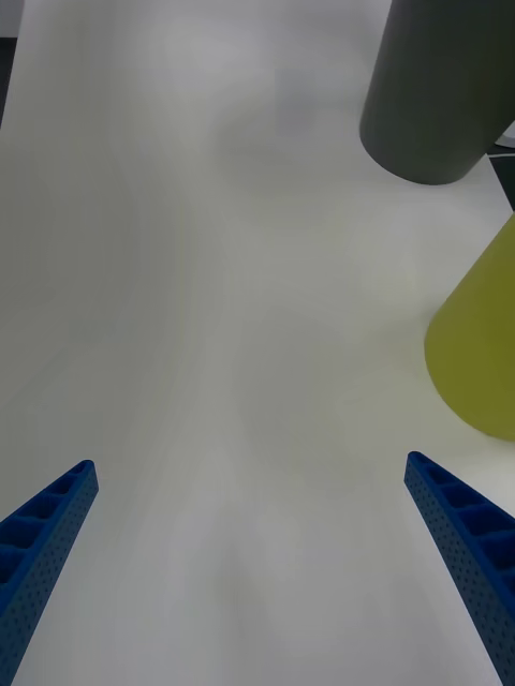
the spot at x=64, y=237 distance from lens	41 centimetres.
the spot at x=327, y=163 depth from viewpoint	53 centimetres.
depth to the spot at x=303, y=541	33 centimetres.
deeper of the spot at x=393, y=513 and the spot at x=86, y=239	The spot at x=86, y=239.
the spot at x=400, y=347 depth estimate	43 centimetres.
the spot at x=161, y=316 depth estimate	40 centimetres.
